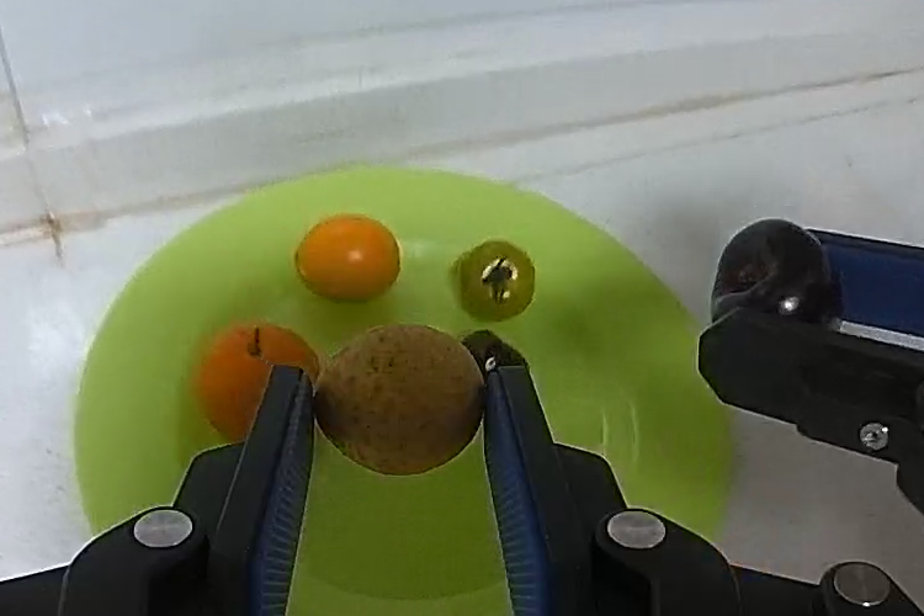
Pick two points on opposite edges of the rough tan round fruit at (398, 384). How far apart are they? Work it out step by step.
Actual size ≈ 2.4 cm
Edges: (398, 325), (398, 473)
Size in the image = 473 − 325 = 148 px
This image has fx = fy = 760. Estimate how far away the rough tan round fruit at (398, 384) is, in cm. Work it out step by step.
Distance = focal length × actual size ÷ size in the image = 760 × 2.4 ÷ 148 = 12.3 cm
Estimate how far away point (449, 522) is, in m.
0.221
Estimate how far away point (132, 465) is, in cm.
21.4
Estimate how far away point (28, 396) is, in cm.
24.6
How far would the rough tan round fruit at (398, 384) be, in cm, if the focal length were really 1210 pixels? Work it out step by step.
Distance = focal length × actual size ÷ size in the image = 1210 × 2.4 ÷ 148 = 19.6 cm
